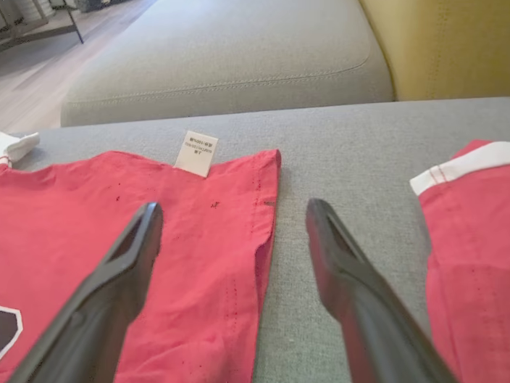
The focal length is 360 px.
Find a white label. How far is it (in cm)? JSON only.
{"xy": [197, 150], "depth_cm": 27.6}
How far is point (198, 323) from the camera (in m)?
0.18
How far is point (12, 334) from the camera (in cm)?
19.8
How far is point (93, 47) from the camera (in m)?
2.10
